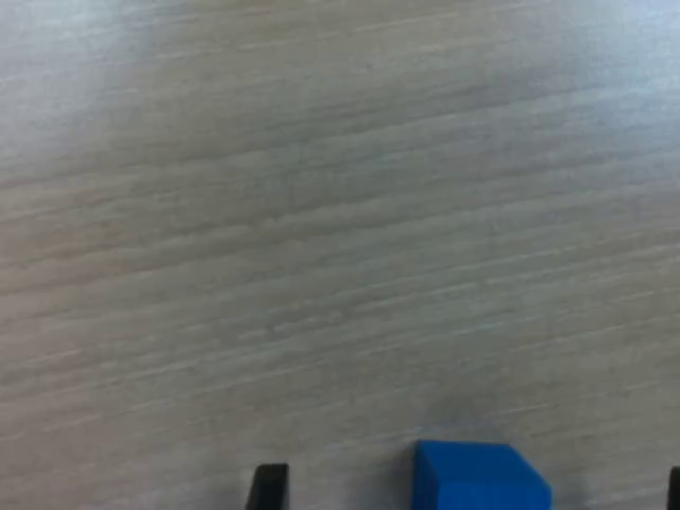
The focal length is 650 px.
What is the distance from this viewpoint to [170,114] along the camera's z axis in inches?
6.20

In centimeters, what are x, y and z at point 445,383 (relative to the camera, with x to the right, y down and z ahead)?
(2.7, 3.2, 16.6)

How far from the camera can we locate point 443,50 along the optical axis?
0.528 feet

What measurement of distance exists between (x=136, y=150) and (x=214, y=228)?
26 mm

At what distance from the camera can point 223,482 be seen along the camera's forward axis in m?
0.164

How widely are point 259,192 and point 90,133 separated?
0.042m

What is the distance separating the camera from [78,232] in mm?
158

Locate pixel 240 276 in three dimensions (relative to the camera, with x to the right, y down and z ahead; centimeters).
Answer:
(-2.4, 0.5, 16.1)

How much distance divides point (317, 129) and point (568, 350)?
0.085 metres

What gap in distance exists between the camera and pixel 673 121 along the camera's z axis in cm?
16.6

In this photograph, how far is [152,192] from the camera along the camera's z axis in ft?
0.520

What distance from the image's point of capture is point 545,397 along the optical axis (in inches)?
6.63

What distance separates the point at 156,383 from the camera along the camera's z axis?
0.529 feet

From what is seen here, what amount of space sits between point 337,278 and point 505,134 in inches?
2.19

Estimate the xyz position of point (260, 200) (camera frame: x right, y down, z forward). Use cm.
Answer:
(-1.9, -1.4, 16.0)

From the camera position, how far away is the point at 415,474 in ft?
0.539

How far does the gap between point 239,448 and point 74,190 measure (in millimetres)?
75

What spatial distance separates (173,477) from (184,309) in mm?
42
